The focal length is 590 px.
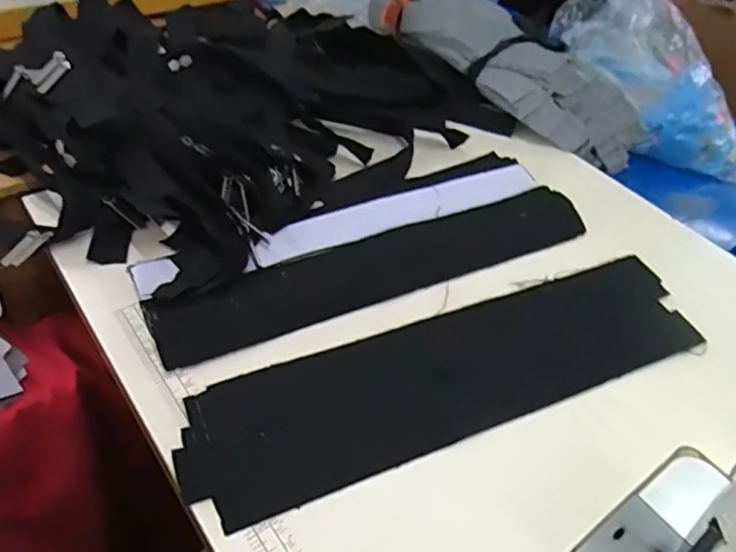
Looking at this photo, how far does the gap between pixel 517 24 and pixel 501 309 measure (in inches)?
16.37

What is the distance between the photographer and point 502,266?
0.522 m

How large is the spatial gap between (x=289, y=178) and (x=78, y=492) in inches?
15.67

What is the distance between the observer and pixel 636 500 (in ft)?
1.252

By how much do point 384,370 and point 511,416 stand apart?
0.096 m

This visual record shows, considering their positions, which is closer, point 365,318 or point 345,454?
point 345,454

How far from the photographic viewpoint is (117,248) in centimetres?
48.2

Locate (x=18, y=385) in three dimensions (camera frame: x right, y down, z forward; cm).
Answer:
(-33.5, 10.5, 56.3)

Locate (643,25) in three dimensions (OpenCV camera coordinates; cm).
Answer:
(36.5, -33.2, 78.1)

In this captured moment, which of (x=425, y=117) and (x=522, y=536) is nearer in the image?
(x=522, y=536)

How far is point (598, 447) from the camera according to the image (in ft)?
1.336

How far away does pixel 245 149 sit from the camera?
52.8cm

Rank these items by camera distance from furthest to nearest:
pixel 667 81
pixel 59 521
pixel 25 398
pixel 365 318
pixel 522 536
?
pixel 667 81, pixel 59 521, pixel 25 398, pixel 365 318, pixel 522 536

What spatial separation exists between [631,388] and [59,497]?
56.3cm

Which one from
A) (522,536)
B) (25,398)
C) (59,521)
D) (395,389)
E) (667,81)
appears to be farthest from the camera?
(667,81)

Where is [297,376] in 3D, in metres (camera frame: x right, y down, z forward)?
(-0.051, 0.072, 0.422)

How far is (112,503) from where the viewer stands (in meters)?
0.630

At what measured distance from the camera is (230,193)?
518 millimetres

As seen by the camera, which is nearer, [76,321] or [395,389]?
[395,389]

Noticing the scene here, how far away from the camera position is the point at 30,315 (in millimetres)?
604

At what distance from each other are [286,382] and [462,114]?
0.433m

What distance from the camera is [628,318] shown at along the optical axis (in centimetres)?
49.1

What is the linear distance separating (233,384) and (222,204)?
6.80 inches
